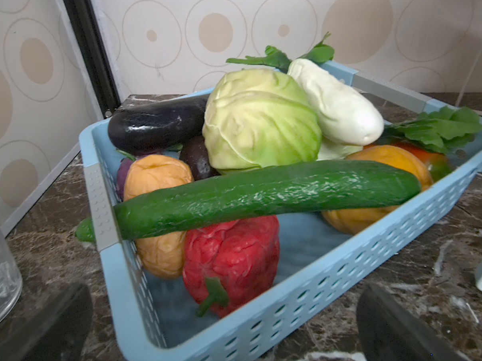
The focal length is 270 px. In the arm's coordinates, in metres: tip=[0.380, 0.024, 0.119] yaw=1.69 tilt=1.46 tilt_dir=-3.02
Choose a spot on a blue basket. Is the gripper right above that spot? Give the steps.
Blue basket: pixel (199, 350)
Going straight down, the gripper lands at: (224, 335)
Error right in the picture: about -0.011 m
Error up in the picture: about -0.004 m
Picture right, in the arm's axes = (cos(yaw), sin(yaw)) = (cos(1.69), sin(1.69)) = (-0.119, 0.993)
Picture up, in the arm's axes = (-sin(yaw), cos(yaw)) = (-0.993, -0.119)
Move = error right * picture right + error up * picture up = -0.011 * (-0.119, 0.993) + (-0.004) * (-0.993, -0.119) = (0.005, -0.010) m
Goal = tip + move = (0.380, 0.024) + (0.005, -0.010) = (0.385, 0.014) m
Distance to move = sqrt(0.005^2 + (-0.010)^2) = 0.011 m
Lined up (within 0.02 m)? 0.011 < 0.02, so yes
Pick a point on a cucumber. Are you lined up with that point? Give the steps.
Cucumber: pixel (321, 184)
Going straight down, the gripper lands at: (224, 335)
Error right in the picture: about 0.059 m
Error up in the picture: about 0.070 m
Picture right, in the arm's axes = (cos(yaw), sin(yaw)) = (cos(1.69), sin(1.69)) = (-0.119, 0.993)
Picture up, in the arm's axes = (-sin(yaw), cos(yaw)) = (-0.993, -0.119)
Move = error right * picture right + error up * picture up = 0.059 * (-0.119, 0.993) + 0.070 * (-0.993, -0.119) = (-0.077, 0.050) m
Goal = tip + move = (0.380, 0.024) + (-0.077, 0.050) = (0.303, 0.074) m
Distance to move = sqrt((-0.077)^2 + 0.050^2) = 0.092 m
Lined up (within 0.02 m)? 0.092 >= 0.02, so no
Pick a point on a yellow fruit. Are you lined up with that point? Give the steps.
Yellow fruit: pixel (348, 221)
Going straight down, the gripper lands at: (224, 335)
Error right in the picture: about 0.092 m
Error up in the picture: about 0.089 m
Picture right, in the arm's axes = (cos(yaw), sin(yaw)) = (cos(1.69), sin(1.69)) = (-0.119, 0.993)
Picture up, in the arm's axes = (-sin(yaw), cos(yaw)) = (-0.993, -0.119)
Move = error right * picture right + error up * picture up = 0.092 * (-0.119, 0.993) + 0.089 * (-0.993, -0.119) = (-0.099, 0.081) m
Goal = tip + move = (0.380, 0.024) + (-0.099, 0.081) = (0.281, 0.105) m
Distance to move = sqrt((-0.099)^2 + 0.081^2) = 0.128 m
Lined up (within 0.02 m)? 0.128 >= 0.02, so no
